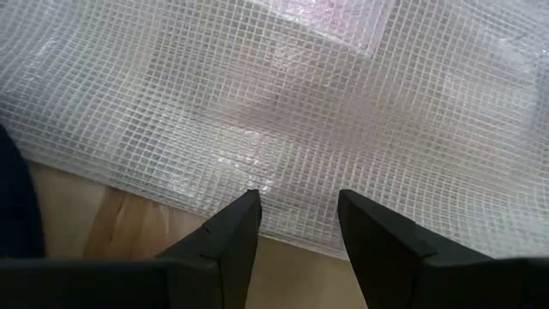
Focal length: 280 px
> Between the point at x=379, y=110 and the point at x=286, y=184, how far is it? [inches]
approximately 1.9 in
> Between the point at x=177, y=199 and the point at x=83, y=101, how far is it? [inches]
approximately 2.1 in
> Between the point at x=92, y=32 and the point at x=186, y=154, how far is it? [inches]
approximately 2.6 in
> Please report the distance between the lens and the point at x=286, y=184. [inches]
approximately 4.1 in
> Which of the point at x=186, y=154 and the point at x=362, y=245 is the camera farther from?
the point at x=186, y=154
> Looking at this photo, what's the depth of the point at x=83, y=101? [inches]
approximately 4.1 in
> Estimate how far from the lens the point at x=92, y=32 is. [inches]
approximately 4.5 in
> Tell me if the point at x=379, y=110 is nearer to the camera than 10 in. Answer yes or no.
yes
